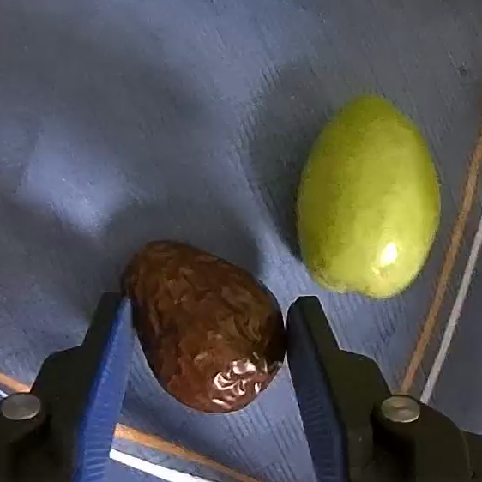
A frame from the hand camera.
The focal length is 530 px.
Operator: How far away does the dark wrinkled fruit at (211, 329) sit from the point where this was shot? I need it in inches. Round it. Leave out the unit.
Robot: 4
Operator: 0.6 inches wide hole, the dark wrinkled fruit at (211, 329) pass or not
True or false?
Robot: false
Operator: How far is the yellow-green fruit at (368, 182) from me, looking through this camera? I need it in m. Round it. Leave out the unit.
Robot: 0.12
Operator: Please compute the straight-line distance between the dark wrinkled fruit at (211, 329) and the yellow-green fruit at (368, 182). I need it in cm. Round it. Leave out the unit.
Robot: 5
